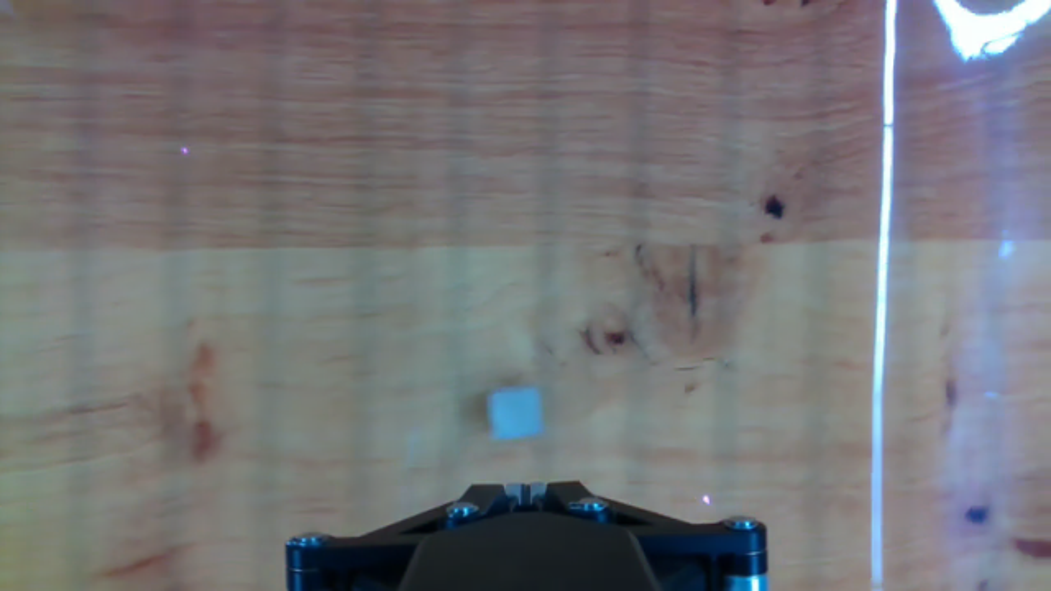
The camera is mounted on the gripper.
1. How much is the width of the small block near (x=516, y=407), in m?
0.021m
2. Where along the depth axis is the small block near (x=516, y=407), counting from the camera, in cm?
30.9cm
